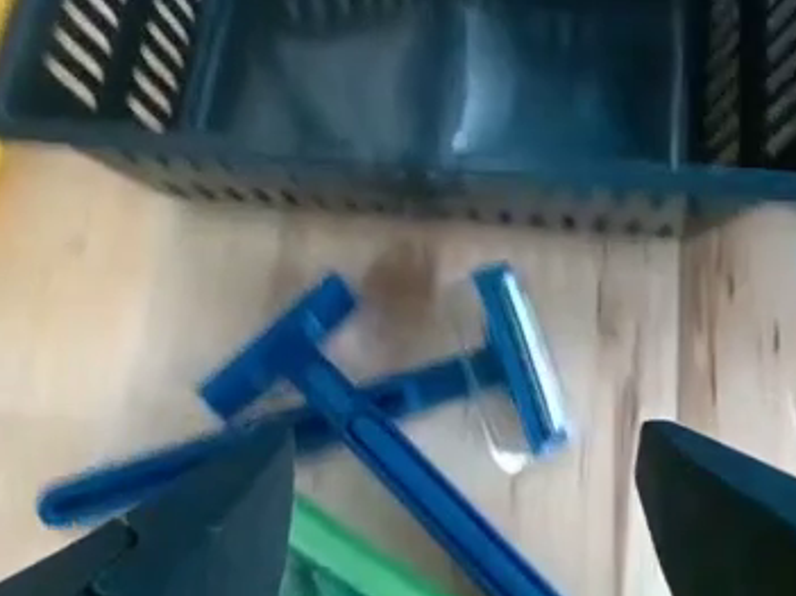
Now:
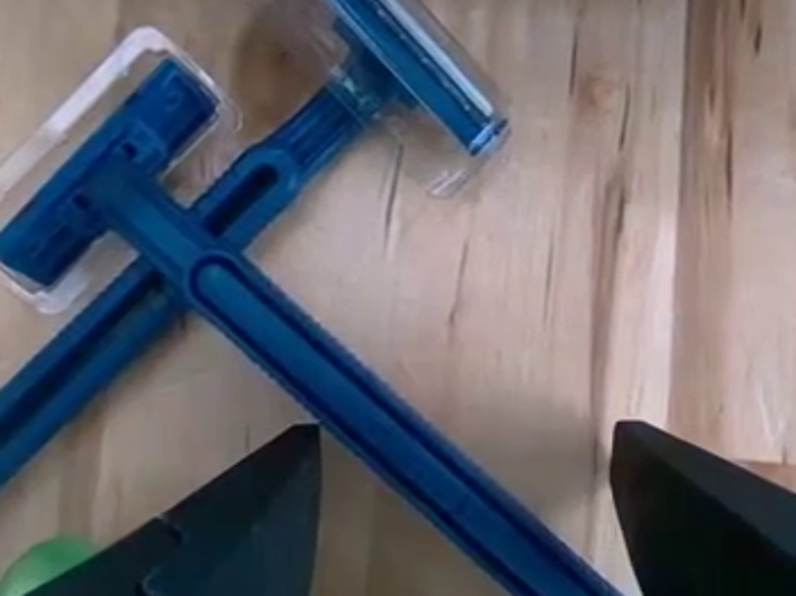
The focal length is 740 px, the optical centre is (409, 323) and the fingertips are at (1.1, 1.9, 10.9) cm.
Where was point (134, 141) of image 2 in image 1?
[303, 323]
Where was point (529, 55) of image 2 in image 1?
[566, 297]
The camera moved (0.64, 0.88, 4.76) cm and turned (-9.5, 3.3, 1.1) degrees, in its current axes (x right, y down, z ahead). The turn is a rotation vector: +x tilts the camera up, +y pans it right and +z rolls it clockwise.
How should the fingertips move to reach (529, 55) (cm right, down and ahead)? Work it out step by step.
Match in image 1: (566, 297)
Lens distortion: small
Without the rotation = (566, 297) rotated by (9.5, -3.3, -1.1) degrees = (523, 171)
Parallax in y = 171 - 55 = 116 px
Pixels from centre = 171 - 323 = -152 px
Depth = (focal length · move down - pixels from centre · move ahead) / parallax = (740 · 0.88 - (-152) · 4.76) / 116 = (651.2 - (-723.52)) / 116 = 1374.72 / 116 = 11.9 cm
Right of the camera = (x - centre x) · depth / focal length = (529 - 409) · 11.9 / 740 = 1.9 cm
Down from the camera = (y - centre y) · depth / focal length = (55 - 323) · 11.9 / 740 = -4.3 cm
From the fingertips = (right, down, depth) - fingertips = (1.9, -4.3, 11.9) - (1.1, 1.9, 10.9) = (0.8, -6.2, 1.0) cm
Would the fingertips close on that exact spot? no
